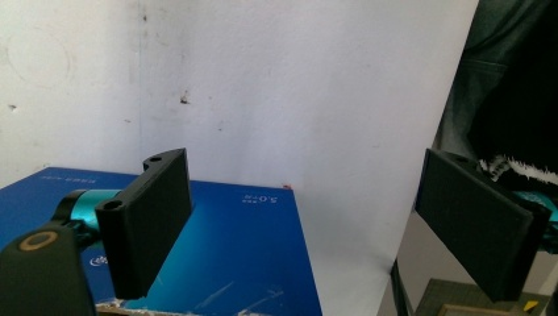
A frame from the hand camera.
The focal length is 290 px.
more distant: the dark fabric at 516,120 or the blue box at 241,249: the dark fabric
